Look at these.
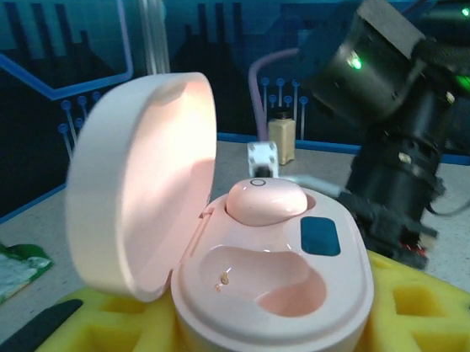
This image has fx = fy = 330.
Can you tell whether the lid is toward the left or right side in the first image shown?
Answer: Left.
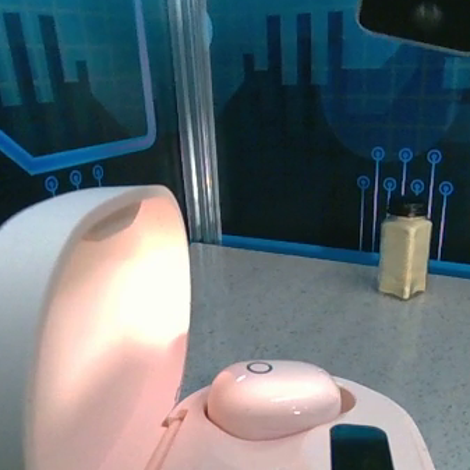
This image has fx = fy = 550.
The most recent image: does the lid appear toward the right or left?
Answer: Left.
